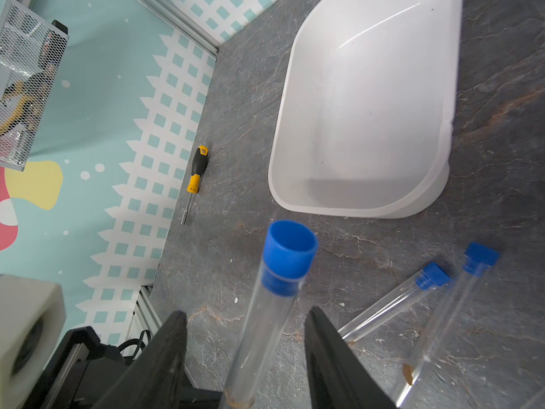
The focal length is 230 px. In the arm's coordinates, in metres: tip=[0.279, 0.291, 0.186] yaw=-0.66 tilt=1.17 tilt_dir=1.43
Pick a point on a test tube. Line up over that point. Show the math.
Test tube: pixel (437, 334)
Going straight down, the gripper lands at: (399, 325)
Offset right in the image ≈ 0.024 m
Offset up in the image ≈ -0.005 m
Image right, in the arm's axes = (cos(yaw), sin(yaw)) = (cos(-0.66), sin(-0.66)) = (0.790, -0.613)
Image up, in the arm's axes = (-sin(yaw), cos(yaw)) = (0.613, 0.790)
Move = offset right · image right + offset up · image up = 0.024 · (0.790, -0.613) + (-0.005) · (0.613, 0.790) = (0.016, -0.019) m
New position = tip + move = (0.279, 0.291) + (0.016, -0.019) = (0.295, 0.272) m
Length of the move = √(0.016² + (-0.019)²) = 0.025 m
Already lined up (within 0.02 m)? 0.025 ≥ 0.02, so no
